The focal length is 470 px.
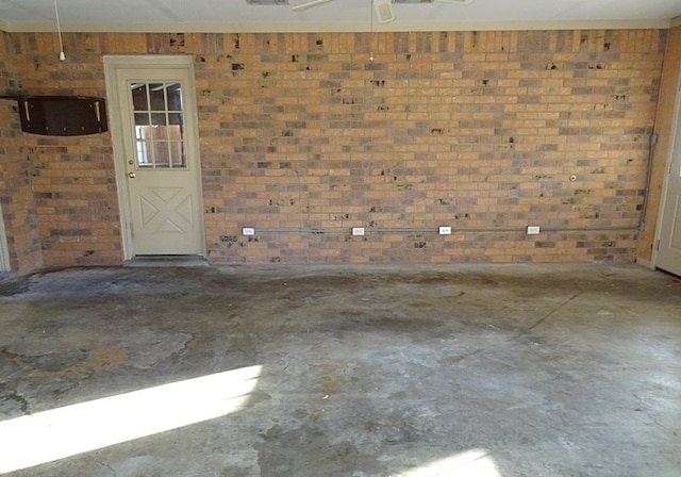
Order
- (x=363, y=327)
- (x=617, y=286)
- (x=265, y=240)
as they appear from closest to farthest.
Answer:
(x=363, y=327) < (x=617, y=286) < (x=265, y=240)

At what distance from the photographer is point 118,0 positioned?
417cm

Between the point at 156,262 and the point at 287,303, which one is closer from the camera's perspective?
the point at 287,303

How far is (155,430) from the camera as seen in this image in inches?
96.1

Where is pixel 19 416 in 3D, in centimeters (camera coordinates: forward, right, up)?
(255, -173, -96)

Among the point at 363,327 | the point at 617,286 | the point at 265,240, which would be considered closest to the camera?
the point at 363,327

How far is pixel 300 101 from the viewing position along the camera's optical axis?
522 cm

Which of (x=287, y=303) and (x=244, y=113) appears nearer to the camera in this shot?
(x=287, y=303)

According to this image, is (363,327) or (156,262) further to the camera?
(156,262)

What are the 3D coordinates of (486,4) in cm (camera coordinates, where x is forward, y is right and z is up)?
(434, 135, 215)

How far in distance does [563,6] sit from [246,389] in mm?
4386

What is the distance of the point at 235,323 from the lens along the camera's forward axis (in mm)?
3830

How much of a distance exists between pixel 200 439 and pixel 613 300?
148 inches

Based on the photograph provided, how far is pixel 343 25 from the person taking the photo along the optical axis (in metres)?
5.04

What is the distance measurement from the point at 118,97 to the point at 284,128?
75.1 inches

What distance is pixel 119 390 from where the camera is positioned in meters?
2.82

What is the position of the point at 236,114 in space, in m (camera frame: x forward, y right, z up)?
(5.25, -1.15, 1.38)

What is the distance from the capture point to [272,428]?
2447 mm

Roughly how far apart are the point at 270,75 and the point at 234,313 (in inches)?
106

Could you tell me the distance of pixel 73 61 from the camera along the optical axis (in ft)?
16.9

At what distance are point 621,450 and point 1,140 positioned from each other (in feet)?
19.4

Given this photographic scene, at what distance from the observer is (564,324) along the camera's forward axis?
3785mm

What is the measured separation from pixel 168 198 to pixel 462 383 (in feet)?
13.4
